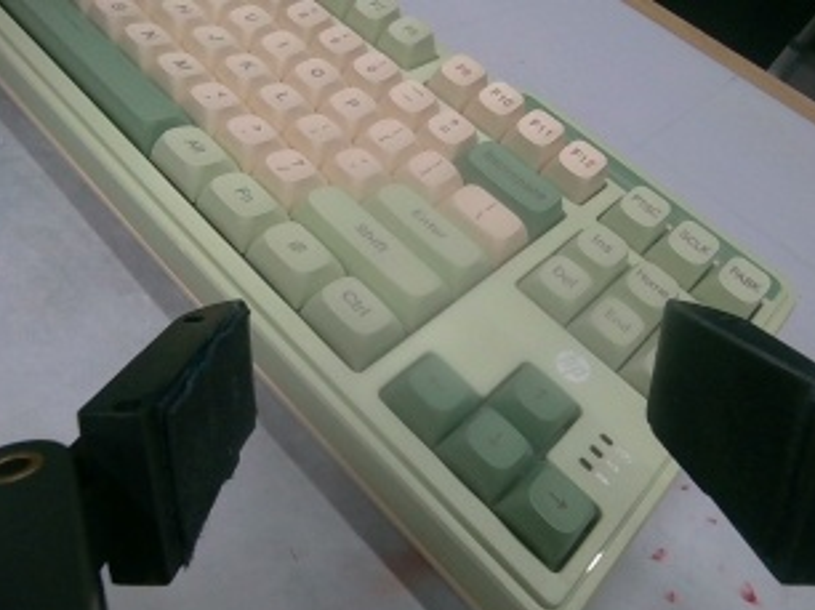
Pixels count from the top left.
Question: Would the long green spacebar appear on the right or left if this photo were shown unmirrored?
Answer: left

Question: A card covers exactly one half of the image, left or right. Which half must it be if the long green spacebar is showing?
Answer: right

